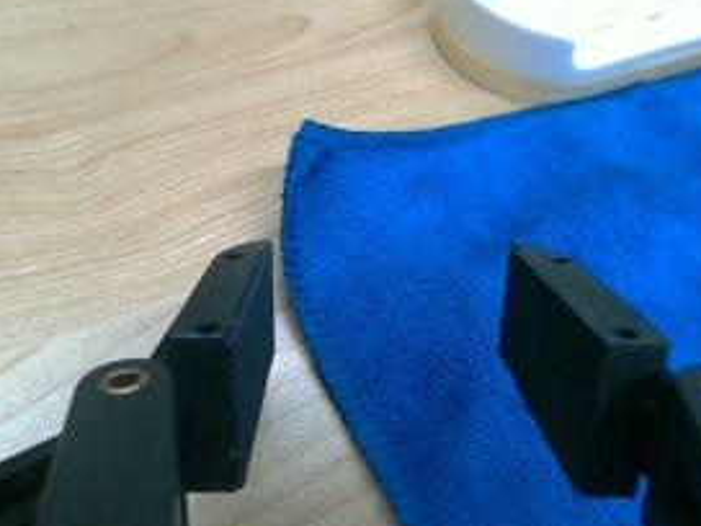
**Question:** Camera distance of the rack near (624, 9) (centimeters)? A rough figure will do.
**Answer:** 21 cm

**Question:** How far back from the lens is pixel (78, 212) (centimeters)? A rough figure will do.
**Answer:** 14 cm

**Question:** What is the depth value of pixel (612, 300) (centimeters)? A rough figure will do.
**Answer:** 8 cm

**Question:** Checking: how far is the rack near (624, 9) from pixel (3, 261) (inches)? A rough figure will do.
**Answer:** 9 in

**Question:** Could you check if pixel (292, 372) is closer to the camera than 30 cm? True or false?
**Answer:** true

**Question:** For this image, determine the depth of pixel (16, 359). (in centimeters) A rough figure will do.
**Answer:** 11 cm

